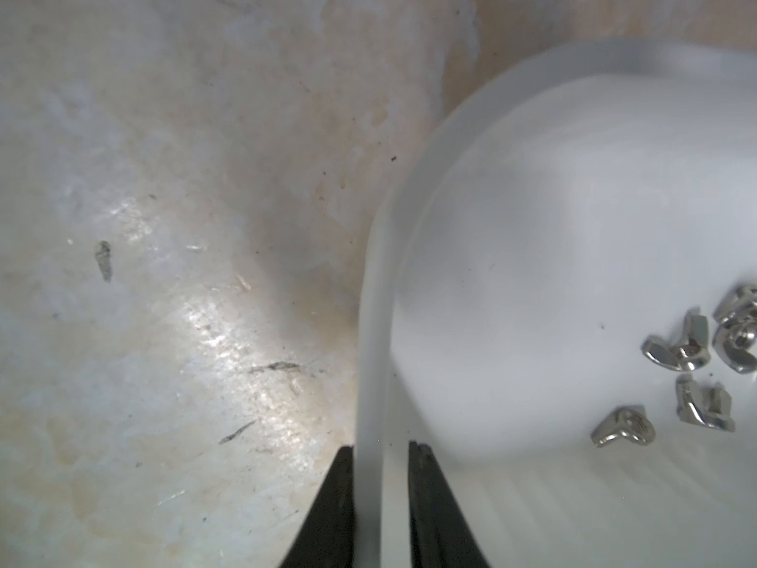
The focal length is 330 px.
Compared with the jaws, is the shiny silver metal wing nut at 626,425 on the left or the right?
right
how far in front of the tool tip is the shiny silver metal wing nut at 626,425, along the approach
(Unit: inches)
2.1 in
